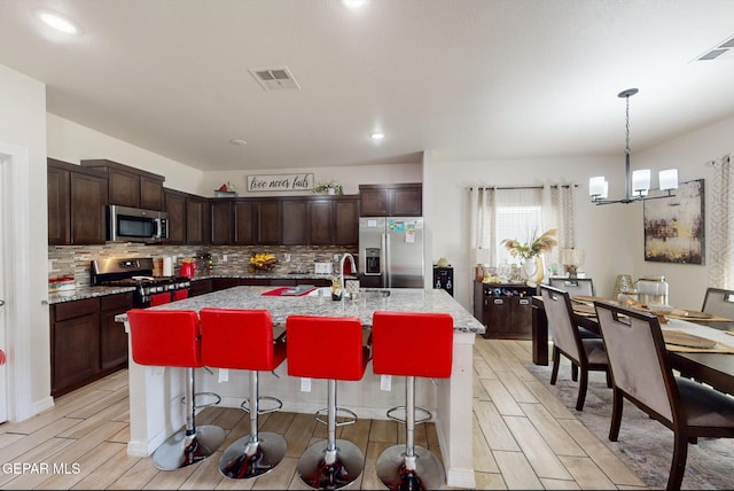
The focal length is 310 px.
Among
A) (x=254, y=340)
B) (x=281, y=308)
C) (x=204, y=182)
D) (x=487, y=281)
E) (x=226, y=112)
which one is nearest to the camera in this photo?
(x=254, y=340)

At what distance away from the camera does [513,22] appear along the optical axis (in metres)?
1.84

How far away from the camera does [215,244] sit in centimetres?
511

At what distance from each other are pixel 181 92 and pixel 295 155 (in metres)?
2.00

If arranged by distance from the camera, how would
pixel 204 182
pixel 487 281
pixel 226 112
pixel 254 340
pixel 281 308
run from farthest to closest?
1. pixel 204 182
2. pixel 487 281
3. pixel 226 112
4. pixel 281 308
5. pixel 254 340

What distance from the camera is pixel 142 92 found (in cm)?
266

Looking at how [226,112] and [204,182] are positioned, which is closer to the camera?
[226,112]

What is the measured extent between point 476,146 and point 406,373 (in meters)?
3.49

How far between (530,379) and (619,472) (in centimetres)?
130

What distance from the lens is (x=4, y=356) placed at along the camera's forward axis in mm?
2289

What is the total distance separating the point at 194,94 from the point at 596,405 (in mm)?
4293

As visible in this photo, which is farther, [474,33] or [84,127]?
[84,127]

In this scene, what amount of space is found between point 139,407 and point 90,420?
0.83m

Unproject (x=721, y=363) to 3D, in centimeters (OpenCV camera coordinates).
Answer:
(175, 58, 154)

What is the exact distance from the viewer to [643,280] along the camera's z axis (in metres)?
2.63

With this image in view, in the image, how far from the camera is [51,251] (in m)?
3.09

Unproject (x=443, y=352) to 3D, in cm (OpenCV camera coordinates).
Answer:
(39, 54, 158)

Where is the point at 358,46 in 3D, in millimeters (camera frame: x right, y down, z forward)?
(-57, -1317, 2064)

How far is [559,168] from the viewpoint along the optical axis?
4.80 meters

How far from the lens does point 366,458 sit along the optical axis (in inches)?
75.0

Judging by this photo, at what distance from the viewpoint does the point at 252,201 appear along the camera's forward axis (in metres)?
5.08

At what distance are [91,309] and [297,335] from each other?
2.53 metres
